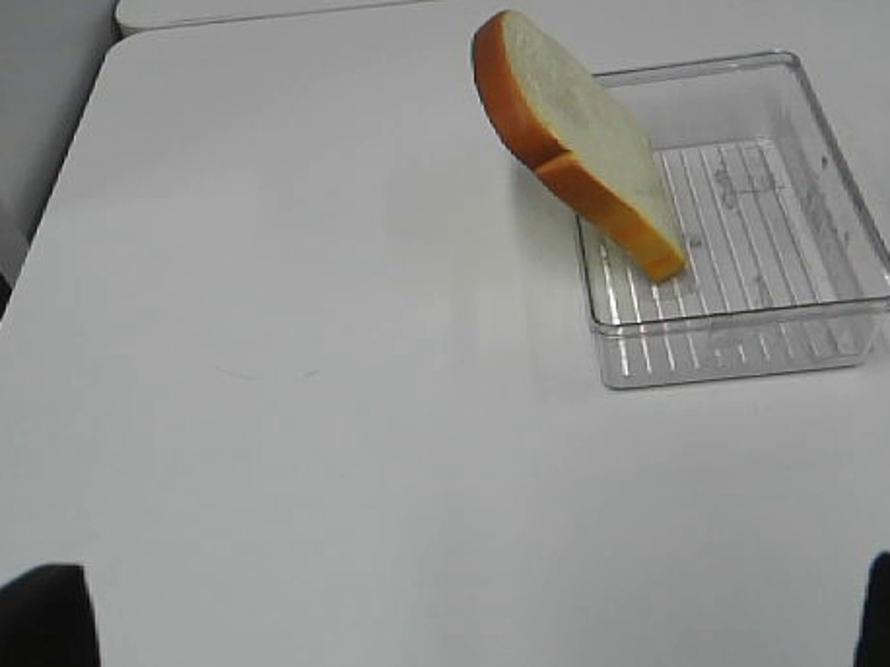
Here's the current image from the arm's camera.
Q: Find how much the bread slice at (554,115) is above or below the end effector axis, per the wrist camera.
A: 1 inch up.
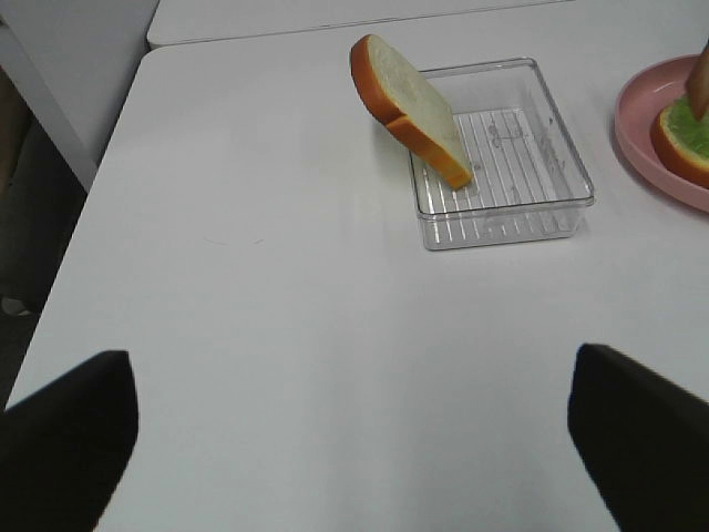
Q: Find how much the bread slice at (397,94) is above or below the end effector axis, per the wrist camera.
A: 1 inch up.
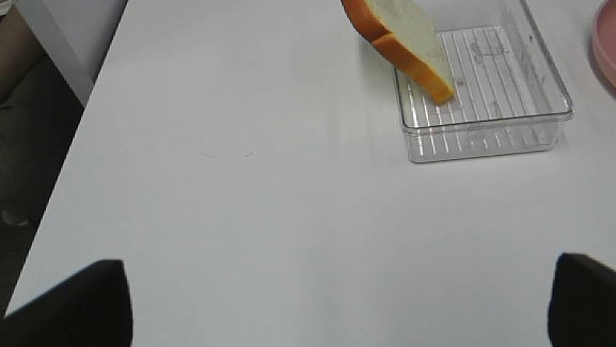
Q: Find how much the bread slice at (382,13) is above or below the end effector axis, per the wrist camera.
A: 1 inch up.
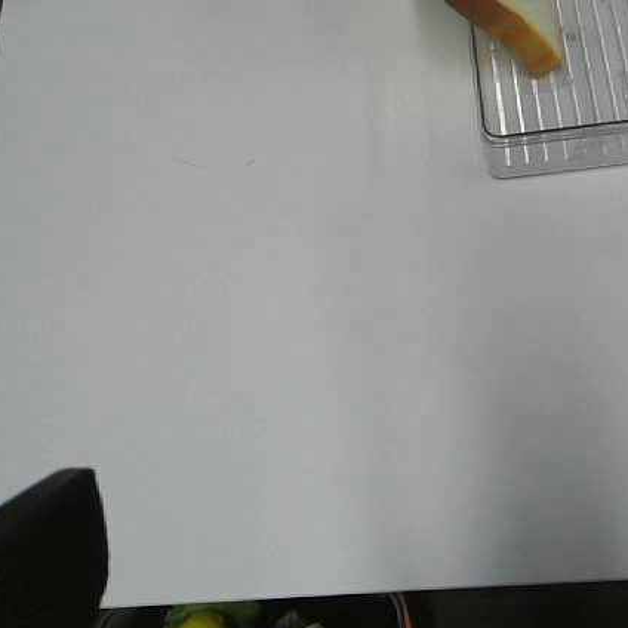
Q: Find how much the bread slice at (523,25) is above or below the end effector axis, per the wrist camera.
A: 3 inches up.
